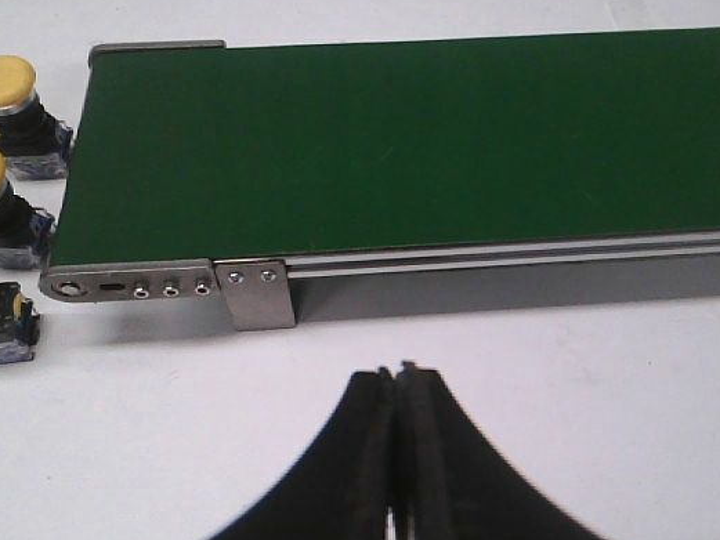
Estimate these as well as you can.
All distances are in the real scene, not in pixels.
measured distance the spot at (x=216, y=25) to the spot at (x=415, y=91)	213 mm
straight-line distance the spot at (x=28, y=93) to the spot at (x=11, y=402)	170 mm
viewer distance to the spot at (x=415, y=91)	387 mm
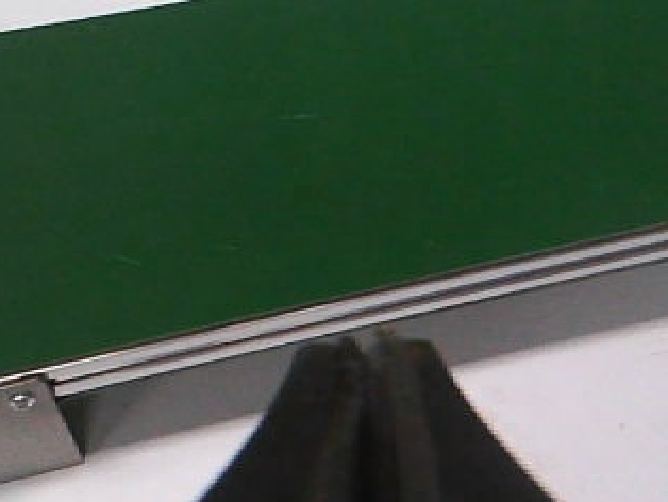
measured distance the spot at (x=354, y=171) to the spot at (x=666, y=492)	162 mm
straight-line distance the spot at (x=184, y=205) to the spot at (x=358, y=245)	63 mm
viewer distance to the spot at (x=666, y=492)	384 mm
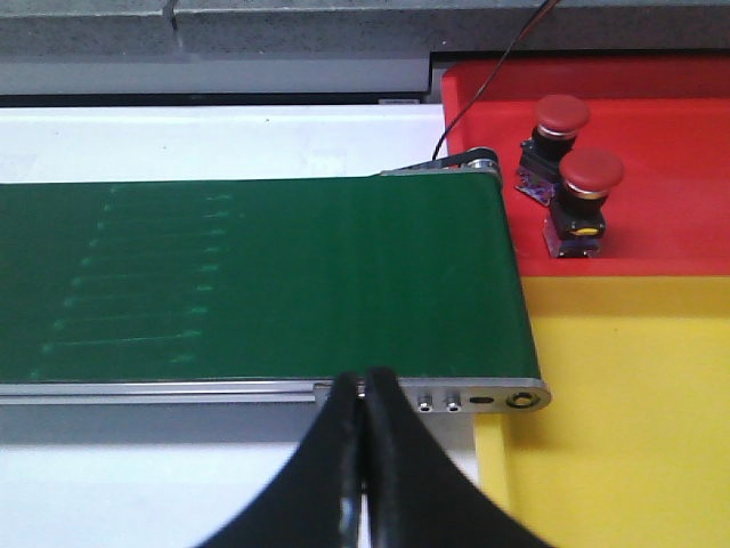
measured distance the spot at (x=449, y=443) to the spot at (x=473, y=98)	287 mm
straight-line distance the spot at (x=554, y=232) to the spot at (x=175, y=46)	360 mm
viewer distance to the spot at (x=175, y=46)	500 mm
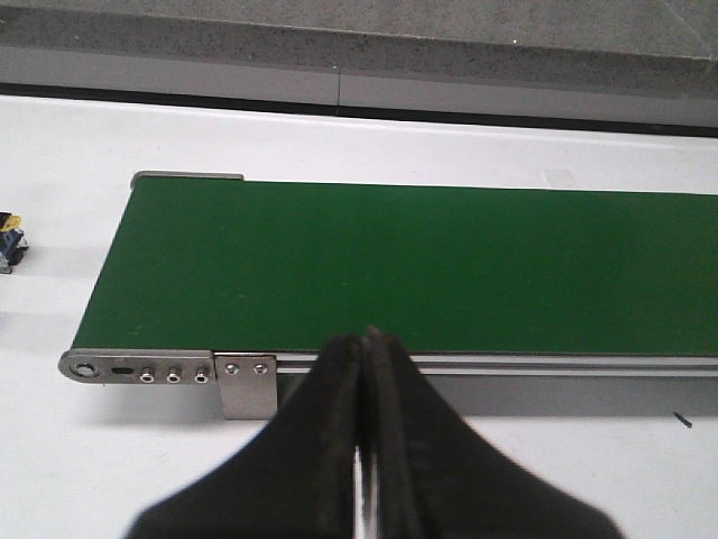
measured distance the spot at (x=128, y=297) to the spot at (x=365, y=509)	261 mm
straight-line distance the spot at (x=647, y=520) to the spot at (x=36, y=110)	629 mm
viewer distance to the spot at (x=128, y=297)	325 mm
